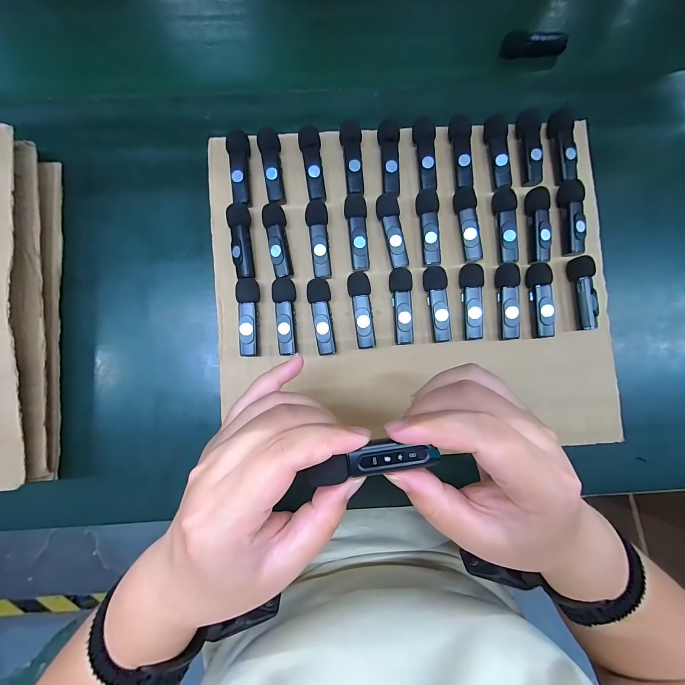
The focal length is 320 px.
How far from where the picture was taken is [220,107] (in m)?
0.313

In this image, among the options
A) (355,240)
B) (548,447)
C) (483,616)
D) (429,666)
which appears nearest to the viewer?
(548,447)

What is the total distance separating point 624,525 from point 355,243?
25.97 inches

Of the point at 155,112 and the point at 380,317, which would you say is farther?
the point at 155,112

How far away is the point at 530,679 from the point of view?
6.73 inches

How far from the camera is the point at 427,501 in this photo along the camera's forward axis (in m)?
0.156

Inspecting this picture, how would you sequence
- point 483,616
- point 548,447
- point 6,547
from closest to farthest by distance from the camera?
point 548,447
point 483,616
point 6,547

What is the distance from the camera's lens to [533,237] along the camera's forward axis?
281mm

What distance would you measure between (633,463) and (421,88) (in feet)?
1.386

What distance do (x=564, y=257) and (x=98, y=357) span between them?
17.38 inches

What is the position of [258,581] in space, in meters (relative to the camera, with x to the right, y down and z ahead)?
(-0.037, 0.106, 0.142)

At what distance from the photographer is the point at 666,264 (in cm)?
32.3

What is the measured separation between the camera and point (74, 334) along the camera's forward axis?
0.993ft

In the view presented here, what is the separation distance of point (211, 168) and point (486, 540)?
13.50 inches

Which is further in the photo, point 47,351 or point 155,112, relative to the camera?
point 155,112

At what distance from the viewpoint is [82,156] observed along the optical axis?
306mm

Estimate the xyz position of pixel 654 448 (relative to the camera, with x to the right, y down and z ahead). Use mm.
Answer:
(296, 101, 304)

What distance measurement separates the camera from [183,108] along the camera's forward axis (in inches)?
12.31

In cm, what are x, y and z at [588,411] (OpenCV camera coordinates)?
(21.8, 6.1, 28.3)

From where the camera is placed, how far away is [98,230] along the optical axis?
301 mm

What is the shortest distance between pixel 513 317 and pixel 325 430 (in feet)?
0.673

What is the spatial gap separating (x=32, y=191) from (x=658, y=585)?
0.597 metres

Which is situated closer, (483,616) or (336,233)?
(483,616)
